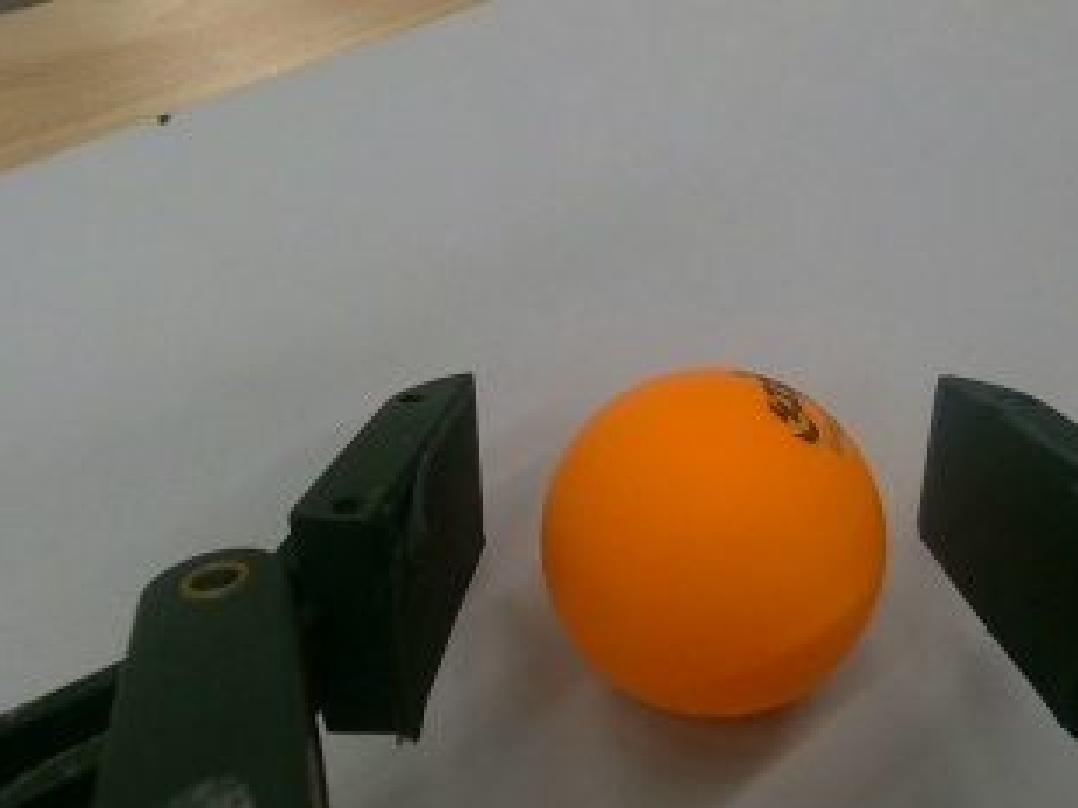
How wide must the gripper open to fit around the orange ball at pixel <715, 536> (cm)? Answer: 3.8
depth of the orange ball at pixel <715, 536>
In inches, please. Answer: 3.1
